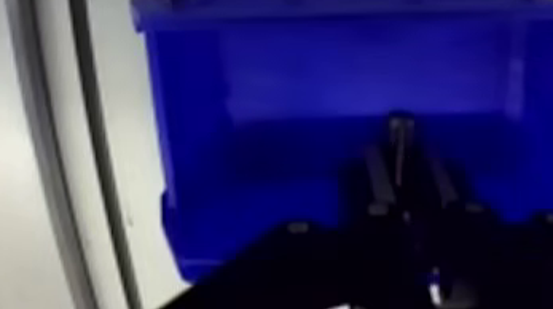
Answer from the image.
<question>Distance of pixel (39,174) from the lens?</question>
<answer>Looks like 288 millimeters.</answer>
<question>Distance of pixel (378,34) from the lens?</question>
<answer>Looks like 252 millimeters.</answer>
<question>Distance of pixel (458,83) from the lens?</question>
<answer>Looks like 257 millimeters.</answer>
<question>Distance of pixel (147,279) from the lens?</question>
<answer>Looks like 321 millimeters.</answer>
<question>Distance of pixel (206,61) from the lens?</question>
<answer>Looks like 256 millimeters.</answer>
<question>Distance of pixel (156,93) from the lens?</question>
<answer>Looks like 236 millimeters.</answer>
